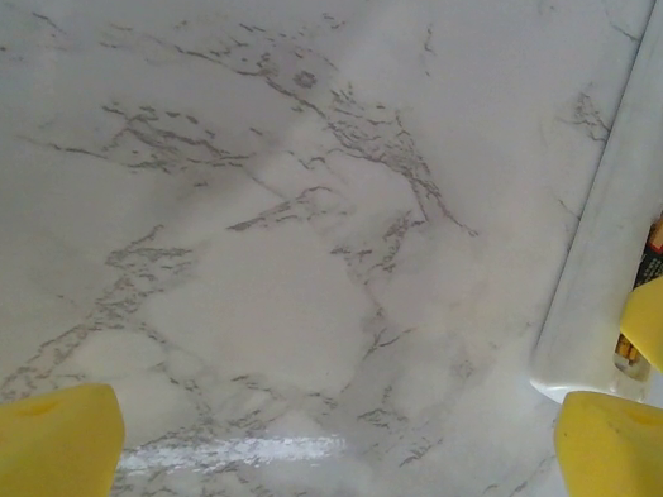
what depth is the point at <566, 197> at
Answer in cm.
Depth: 17.7 cm.
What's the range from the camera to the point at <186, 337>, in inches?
Close to 4.5 in.
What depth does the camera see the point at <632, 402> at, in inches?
The camera is 3.3 in from the point at <632, 402>.
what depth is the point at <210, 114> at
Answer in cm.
The depth is 11.3 cm.
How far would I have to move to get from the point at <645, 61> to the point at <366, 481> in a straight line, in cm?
Approximately 18.5 cm.
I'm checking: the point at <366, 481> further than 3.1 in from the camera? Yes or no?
yes
